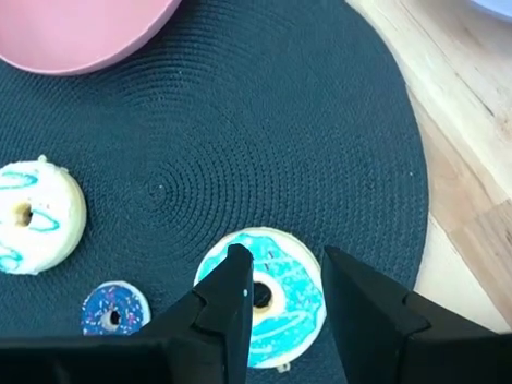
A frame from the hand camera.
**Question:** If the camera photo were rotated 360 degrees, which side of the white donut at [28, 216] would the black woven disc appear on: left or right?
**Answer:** right

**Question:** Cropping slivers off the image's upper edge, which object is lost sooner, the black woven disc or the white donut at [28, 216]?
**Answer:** the black woven disc

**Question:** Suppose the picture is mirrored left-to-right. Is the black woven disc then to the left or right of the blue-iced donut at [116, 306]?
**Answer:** left

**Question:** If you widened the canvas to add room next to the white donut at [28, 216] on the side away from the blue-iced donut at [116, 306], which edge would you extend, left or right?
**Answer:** left

